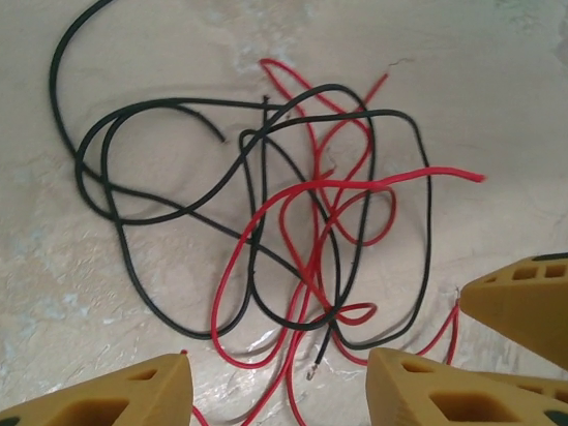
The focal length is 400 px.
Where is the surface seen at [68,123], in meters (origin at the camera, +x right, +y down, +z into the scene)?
(-0.103, -0.043, 0.189)

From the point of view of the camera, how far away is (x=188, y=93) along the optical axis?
0.724ft

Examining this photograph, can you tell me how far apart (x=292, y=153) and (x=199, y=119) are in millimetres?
61

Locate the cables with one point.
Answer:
[302, 190]

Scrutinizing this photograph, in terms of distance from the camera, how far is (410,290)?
0.295 m

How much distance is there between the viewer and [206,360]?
0.709ft

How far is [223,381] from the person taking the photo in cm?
22.1

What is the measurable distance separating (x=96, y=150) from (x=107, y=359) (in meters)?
0.102

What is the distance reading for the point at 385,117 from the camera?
0.293 metres

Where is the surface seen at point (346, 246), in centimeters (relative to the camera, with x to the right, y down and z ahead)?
(4.1, 2.2, 26.9)

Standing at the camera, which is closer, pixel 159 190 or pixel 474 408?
pixel 474 408

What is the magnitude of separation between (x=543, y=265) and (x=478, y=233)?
0.158 meters

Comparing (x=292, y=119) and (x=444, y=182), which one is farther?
(x=444, y=182)

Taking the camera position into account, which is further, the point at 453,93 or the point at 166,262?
the point at 453,93

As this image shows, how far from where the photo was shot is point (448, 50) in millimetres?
333

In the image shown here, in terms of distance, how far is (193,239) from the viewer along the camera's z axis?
0.217 meters

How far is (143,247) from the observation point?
0.668 feet
